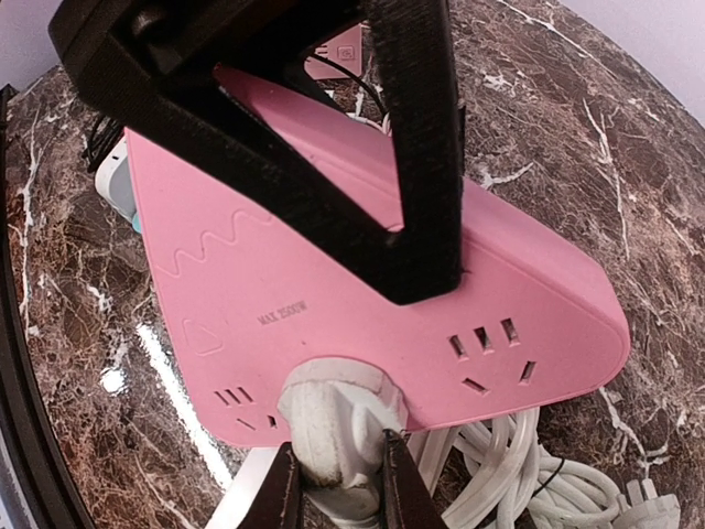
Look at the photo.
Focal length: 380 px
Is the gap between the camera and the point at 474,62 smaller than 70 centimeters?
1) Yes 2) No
1
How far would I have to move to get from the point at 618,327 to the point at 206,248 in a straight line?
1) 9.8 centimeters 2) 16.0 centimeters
1
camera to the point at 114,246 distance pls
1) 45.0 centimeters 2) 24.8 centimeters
2
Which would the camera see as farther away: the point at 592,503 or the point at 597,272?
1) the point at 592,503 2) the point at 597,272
1
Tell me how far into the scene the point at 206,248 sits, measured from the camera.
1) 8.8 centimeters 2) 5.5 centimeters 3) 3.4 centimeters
1
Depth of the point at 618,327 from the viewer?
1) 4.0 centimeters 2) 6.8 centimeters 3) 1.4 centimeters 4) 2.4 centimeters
2
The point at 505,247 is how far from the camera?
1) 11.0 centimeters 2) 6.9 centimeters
2
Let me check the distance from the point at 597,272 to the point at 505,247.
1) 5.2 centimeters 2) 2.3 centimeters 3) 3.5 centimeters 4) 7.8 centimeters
3
